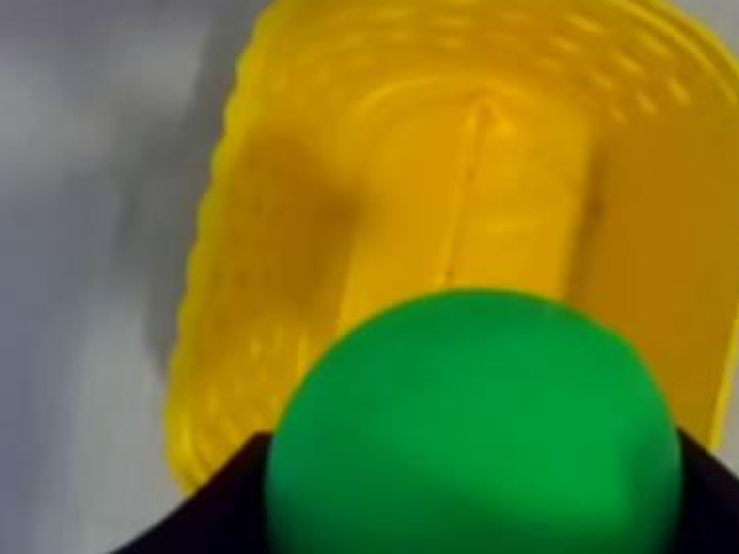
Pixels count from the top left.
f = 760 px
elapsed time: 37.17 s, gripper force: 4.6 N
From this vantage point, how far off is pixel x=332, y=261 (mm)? 347 millimetres
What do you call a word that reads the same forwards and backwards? It is called a palindrome.
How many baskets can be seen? One basket.
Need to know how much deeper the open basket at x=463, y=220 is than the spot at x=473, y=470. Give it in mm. 251 millimetres
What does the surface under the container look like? A plain, pale grey surface.
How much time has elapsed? The elapsed time is 37.17 s.
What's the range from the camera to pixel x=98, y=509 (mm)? 360 millimetres
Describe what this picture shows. A smooth, rounded green object is held in dark gripper jaws in front of an open yellow basket on a pale grey surface.
